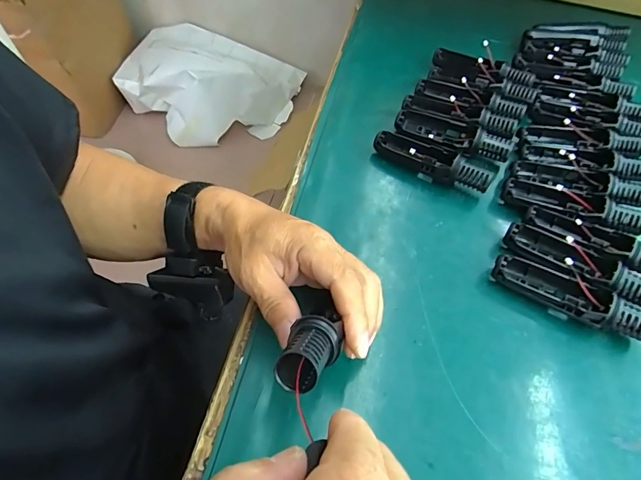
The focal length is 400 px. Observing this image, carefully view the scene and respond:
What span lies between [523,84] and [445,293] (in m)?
0.287

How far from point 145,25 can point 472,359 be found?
177.6cm

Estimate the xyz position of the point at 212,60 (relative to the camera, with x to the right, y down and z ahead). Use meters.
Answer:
(-0.398, -0.662, 1.470)

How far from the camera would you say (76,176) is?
0.343 m

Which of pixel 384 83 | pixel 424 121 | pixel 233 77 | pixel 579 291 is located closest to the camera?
pixel 579 291

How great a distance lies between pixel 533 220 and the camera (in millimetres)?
364

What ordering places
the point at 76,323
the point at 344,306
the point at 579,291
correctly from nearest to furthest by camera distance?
the point at 344,306
the point at 76,323
the point at 579,291

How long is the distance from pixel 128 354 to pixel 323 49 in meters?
1.545

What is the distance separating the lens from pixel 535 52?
20.39 inches

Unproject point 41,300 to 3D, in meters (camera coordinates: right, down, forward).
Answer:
(-0.167, 0.036, 0.239)

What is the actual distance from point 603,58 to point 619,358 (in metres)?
0.381

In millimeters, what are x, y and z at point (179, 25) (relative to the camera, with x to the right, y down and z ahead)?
(-560, -850, 1580)

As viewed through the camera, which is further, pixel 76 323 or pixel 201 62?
pixel 201 62

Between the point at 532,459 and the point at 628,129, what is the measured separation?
35.5 cm

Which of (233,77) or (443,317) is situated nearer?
(443,317)

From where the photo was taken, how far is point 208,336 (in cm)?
51.0

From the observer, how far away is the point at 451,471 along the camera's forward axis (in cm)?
27.0

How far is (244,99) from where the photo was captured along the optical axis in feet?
4.830

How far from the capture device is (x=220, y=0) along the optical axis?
1524 mm

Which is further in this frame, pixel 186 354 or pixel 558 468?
pixel 186 354

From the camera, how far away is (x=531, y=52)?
518 mm

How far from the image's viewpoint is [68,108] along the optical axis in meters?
0.343

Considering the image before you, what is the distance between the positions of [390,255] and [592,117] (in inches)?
11.36
